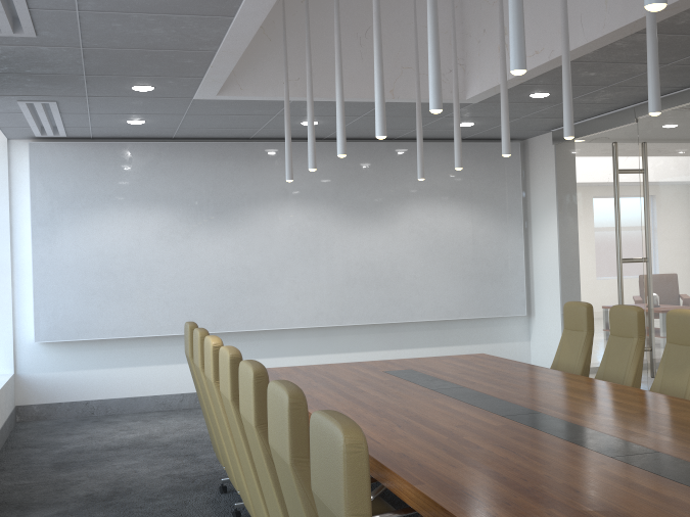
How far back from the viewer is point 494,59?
344 inches

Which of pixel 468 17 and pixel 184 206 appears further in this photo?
pixel 184 206

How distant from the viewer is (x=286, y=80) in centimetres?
864

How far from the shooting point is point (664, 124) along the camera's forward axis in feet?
31.8

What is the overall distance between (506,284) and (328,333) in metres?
2.63

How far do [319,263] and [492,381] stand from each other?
18.0 feet

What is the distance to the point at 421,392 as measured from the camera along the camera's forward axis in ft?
21.2

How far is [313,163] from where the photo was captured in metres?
7.66

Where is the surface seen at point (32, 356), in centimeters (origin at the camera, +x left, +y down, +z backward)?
(388, 121, -1138)

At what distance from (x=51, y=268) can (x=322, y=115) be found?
3897 millimetres

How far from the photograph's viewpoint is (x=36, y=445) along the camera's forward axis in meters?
9.73

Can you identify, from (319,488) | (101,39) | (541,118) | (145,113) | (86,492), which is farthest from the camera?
(541,118)

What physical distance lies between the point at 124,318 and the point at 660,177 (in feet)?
21.8

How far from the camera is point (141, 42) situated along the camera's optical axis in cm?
664

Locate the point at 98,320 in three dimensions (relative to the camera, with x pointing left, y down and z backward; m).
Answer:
(3.07, 0.77, -11.38)

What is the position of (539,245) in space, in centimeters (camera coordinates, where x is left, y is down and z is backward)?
(-274, -18, -1272)

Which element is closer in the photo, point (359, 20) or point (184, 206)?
point (359, 20)

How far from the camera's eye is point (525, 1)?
802 cm

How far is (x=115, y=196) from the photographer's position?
37.5ft

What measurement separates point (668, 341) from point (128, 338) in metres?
7.14

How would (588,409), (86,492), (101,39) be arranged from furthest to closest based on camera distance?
(86,492) > (101,39) > (588,409)

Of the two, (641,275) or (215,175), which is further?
(215,175)

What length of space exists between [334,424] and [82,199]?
9.42 meters
